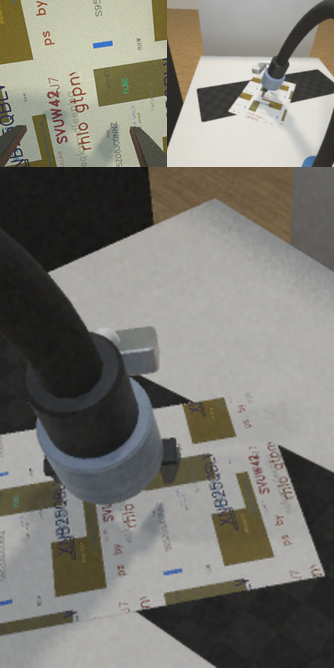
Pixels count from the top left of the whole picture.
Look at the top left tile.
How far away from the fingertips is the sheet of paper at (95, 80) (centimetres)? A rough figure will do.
4
